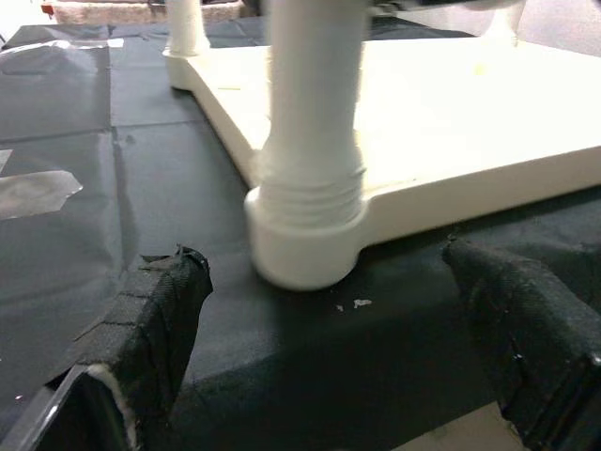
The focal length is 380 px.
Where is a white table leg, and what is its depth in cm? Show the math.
Pixel: (189, 41)
Opposite edges: (167, 44), (208, 44)
Apparent size = 208 - 167 = 41 px
Physical size ≈ 4.4 cm
Depth = focal length * physical size / apparent size = 380 * 4.4 / 41 = 40.8 cm
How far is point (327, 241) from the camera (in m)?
0.17
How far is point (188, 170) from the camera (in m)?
0.28
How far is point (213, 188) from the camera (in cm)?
26.1
